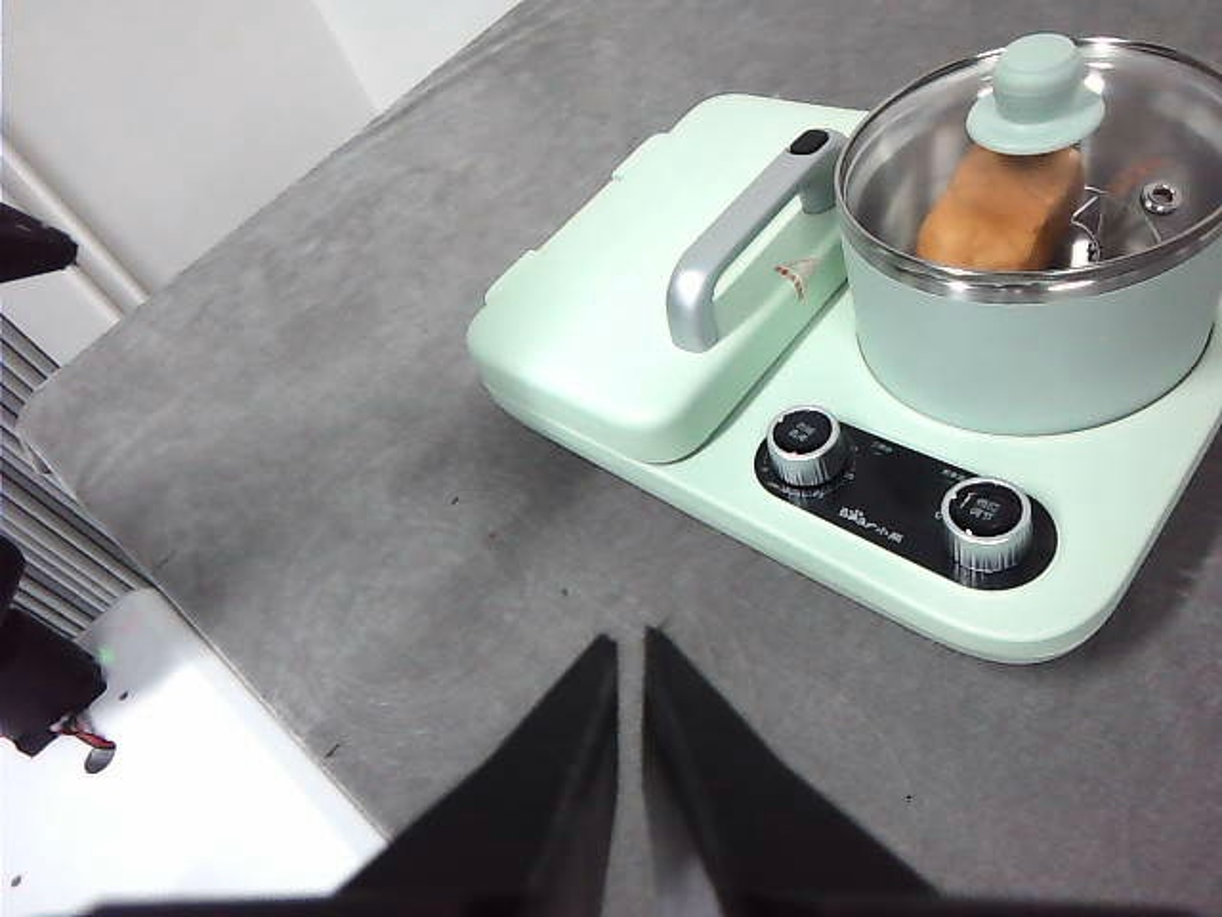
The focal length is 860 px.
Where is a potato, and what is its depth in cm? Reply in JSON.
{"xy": [999, 207], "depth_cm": 34.9}
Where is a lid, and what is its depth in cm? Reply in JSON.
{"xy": [1041, 115], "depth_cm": 32.6}
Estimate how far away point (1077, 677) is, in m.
0.360
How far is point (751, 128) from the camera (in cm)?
52.8
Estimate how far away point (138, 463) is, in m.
0.660
